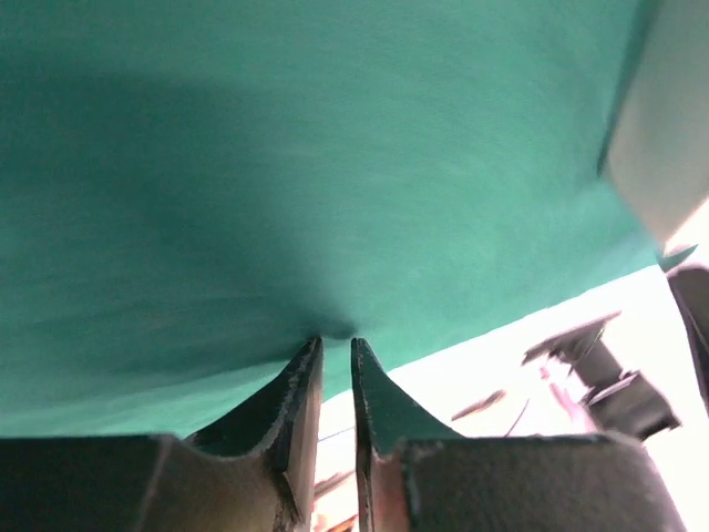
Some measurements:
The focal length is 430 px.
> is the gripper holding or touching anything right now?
its fingertips are at the edge of the green fabric, but it's hard to tell if they're actually gripping it.
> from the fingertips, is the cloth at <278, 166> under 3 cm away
No
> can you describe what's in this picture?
a close-up of a green cloth on a bright white surface, with two dark gripper fingers at the bottom, a pale greyish object at the upper right, and some blurry dark items at the lower right.
